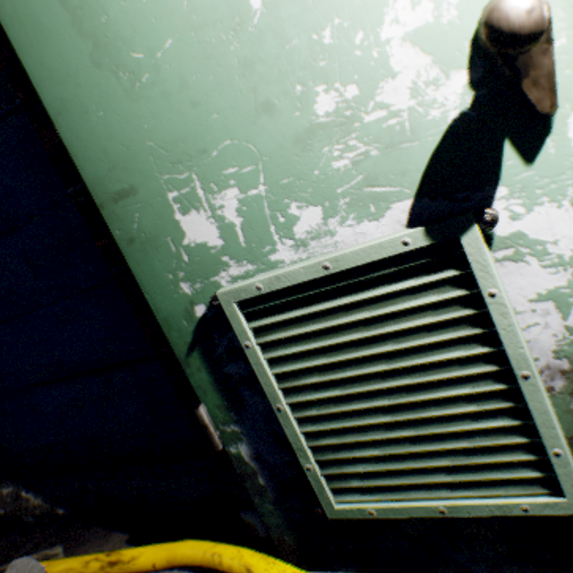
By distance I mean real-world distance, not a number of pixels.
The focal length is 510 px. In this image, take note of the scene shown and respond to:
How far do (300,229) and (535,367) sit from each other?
51 centimetres

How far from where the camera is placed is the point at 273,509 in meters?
1.44

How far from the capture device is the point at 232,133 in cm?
100

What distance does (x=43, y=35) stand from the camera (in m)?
1.08

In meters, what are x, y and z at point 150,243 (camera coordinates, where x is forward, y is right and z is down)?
(1.22, -0.33, -0.11)

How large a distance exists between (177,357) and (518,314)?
2.73 ft

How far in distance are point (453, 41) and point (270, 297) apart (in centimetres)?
62

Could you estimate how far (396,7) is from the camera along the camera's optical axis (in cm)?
78

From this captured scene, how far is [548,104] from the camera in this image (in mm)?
740

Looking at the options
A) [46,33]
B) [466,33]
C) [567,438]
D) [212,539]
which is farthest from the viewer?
[212,539]

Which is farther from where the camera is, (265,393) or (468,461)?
(265,393)

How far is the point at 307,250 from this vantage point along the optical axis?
1.05 metres

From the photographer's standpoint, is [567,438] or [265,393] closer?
[567,438]

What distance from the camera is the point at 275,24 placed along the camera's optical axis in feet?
2.86

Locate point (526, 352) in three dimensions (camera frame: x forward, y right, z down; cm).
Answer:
(93, 43, 11)

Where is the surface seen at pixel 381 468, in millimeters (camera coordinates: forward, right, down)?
(1197, 215, 401)

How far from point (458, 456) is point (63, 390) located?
1.70 meters

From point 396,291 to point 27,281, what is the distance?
5.25 feet

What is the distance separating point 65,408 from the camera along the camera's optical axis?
2249 millimetres

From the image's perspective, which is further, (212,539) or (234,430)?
(212,539)

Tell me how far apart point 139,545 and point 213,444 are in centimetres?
87

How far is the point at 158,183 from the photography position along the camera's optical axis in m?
1.13

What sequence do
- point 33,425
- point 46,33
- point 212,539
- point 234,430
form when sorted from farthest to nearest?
point 33,425 > point 212,539 > point 234,430 > point 46,33
